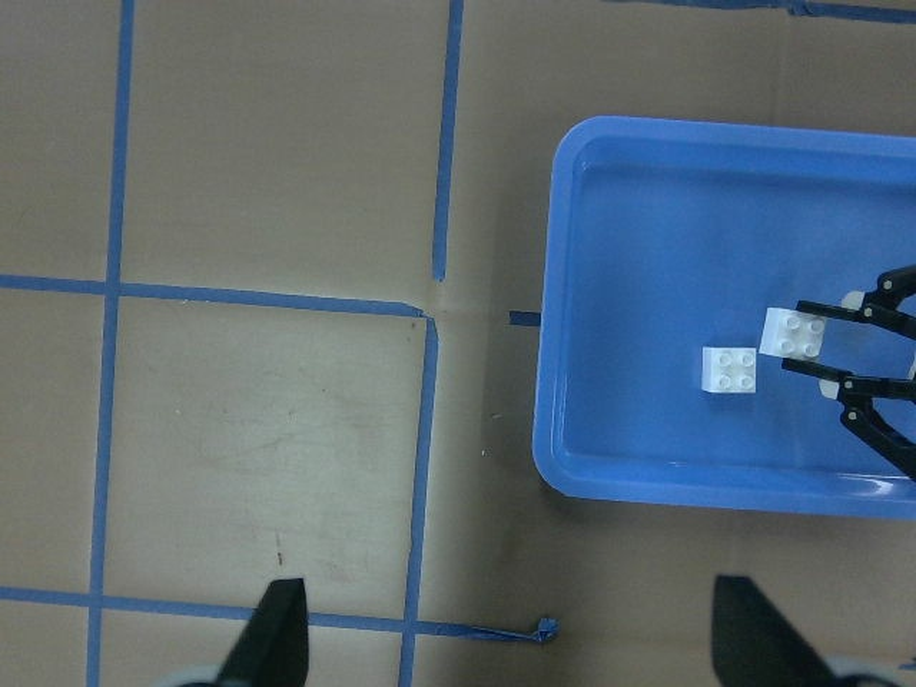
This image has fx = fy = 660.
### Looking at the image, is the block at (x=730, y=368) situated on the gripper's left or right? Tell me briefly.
Measured against the claw, the block at (x=730, y=368) lies right.

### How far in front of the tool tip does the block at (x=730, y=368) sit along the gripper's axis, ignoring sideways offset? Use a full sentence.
The gripper's remaining advance to be level with the block at (x=730, y=368) is 12.4 inches.

